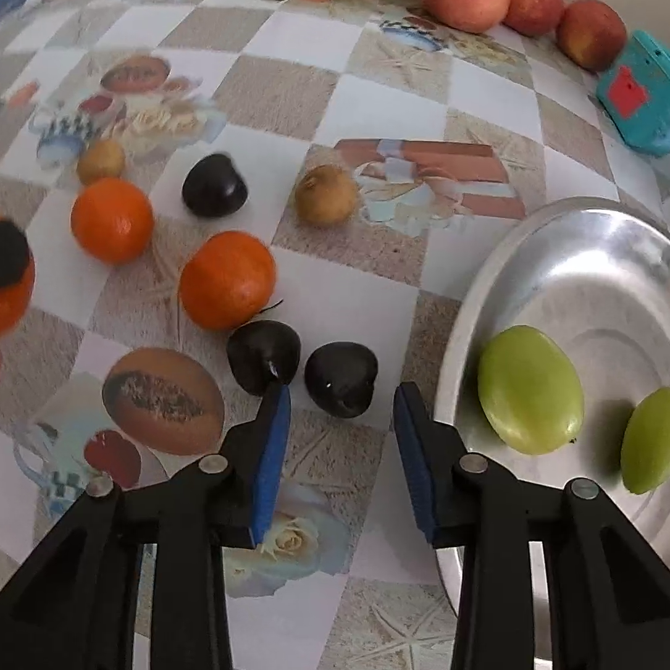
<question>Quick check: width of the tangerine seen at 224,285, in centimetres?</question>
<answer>approx. 3.6 centimetres</answer>
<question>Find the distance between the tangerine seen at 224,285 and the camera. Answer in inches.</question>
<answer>approx. 4.7 inches</answer>
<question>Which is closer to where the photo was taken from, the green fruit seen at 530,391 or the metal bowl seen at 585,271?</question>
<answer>the green fruit</answer>
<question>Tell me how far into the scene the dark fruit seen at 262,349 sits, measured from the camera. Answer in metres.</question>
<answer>approx. 0.123 metres</answer>
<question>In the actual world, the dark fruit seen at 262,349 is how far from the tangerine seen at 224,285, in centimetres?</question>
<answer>approx. 2.5 centimetres</answer>
